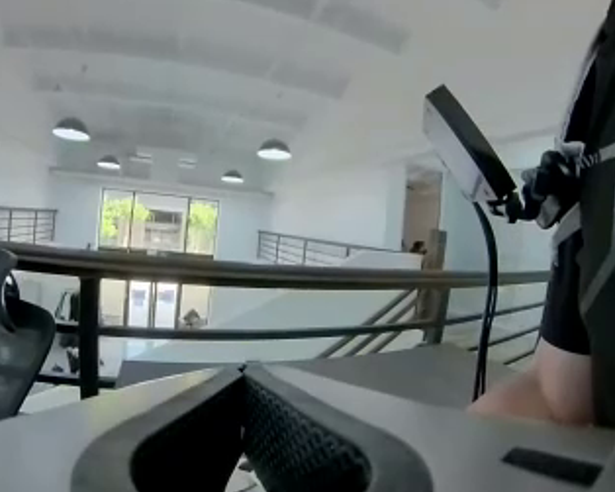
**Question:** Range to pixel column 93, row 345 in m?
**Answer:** 0.71

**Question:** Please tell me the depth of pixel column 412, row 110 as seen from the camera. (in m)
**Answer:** 3.65

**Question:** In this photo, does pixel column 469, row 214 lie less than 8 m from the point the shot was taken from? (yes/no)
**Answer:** yes

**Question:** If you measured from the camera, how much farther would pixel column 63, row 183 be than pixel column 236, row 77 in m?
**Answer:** 0.89

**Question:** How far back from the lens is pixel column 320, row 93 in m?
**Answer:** 4.71

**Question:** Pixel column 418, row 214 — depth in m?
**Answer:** 5.38

